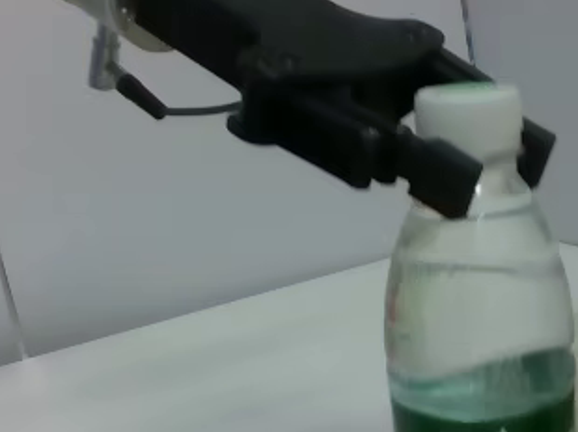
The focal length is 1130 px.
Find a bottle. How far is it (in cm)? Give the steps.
Pixel: (481, 319)
Endpoints: (389, 370), (573, 365)
Apparent size = √((573 - 389)² + (370 - 365)²) = 184 px
Actual size ≈ 5.9 cm
Depth = focal length · actual size / apparent size = 1130 · 5.9 / 184 = 36.2 cm
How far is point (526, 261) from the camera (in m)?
0.343
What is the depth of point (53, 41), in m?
0.826
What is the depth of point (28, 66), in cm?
82.4
